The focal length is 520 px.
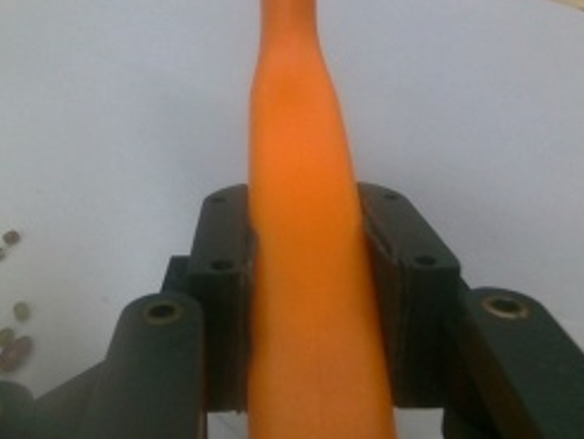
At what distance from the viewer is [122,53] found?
0.240 metres

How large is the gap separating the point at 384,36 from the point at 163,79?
109 mm

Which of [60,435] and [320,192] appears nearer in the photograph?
[60,435]

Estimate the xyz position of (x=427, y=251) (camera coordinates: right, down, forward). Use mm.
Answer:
(20, 5, 79)

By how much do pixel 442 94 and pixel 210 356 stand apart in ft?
0.605

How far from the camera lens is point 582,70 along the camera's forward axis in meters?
0.239

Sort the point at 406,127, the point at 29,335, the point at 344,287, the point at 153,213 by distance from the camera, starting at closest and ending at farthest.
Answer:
the point at 344,287 < the point at 29,335 < the point at 153,213 < the point at 406,127

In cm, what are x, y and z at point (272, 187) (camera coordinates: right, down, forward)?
(-0.3, -0.5, 8.8)

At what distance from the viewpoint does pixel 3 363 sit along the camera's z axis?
0.147 metres

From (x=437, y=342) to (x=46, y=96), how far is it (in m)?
0.206

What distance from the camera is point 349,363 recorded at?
7.5cm

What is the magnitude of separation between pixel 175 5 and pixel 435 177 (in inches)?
6.49

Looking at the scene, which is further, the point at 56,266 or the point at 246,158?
the point at 246,158

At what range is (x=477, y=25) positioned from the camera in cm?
25.9

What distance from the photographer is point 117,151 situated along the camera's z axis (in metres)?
0.201

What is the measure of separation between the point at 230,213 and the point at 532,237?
0.428ft

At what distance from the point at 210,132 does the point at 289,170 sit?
129mm

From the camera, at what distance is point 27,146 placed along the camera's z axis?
20.1 cm

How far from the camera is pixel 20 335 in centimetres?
15.4

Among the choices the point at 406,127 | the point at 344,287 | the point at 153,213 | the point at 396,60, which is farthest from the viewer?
the point at 396,60

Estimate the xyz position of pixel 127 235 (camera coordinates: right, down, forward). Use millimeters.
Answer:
(-58, 5, 177)

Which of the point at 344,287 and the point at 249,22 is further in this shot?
the point at 249,22

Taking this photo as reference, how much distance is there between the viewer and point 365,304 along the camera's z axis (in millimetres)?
82
